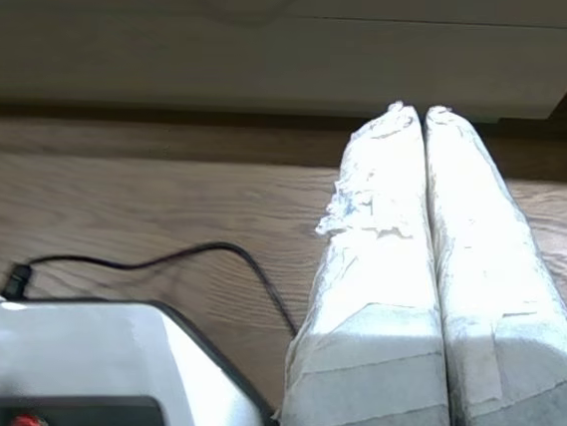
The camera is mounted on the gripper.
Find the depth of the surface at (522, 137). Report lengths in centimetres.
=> 90.2 cm.
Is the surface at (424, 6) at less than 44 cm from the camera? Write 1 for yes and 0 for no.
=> 0
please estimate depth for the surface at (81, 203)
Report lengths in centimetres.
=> Around 97.7 cm.
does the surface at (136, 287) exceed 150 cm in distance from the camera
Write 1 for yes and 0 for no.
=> 0
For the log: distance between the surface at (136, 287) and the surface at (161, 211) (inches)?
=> Around 4.4 in.
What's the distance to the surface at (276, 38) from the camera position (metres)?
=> Around 0.671 m.
